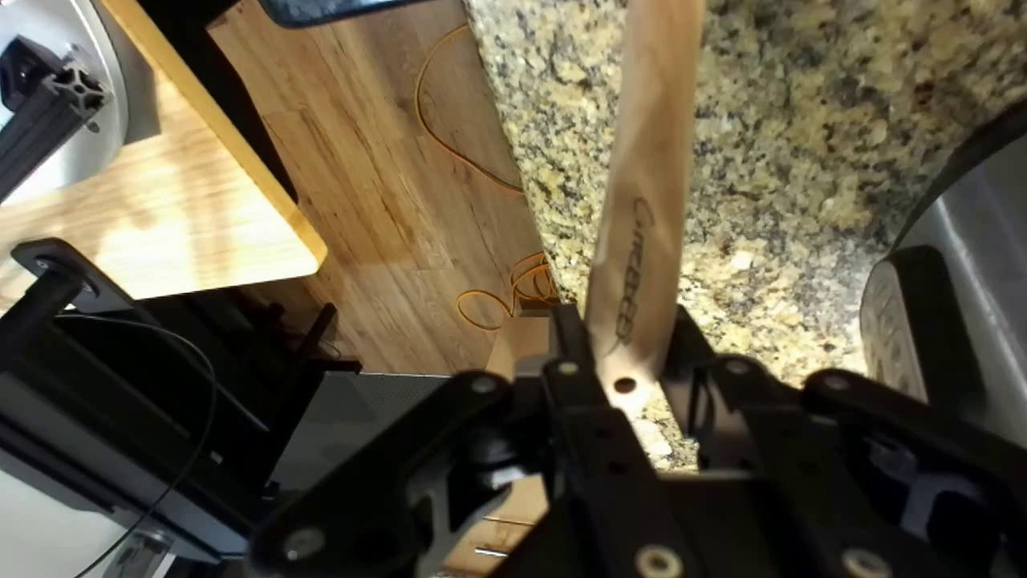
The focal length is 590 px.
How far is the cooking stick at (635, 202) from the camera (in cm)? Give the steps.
Actual span ≈ 1.9 cm
Edge pixels: (605, 199), (684, 209)
Apparent span = √((684 - 605)² + (209 - 199)²) = 80 px
Depth = focal length · actual span / apparent span = 590 · 1.9 / 80 = 14.0 cm
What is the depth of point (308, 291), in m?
2.142
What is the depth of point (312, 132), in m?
1.571
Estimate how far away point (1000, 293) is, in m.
0.221
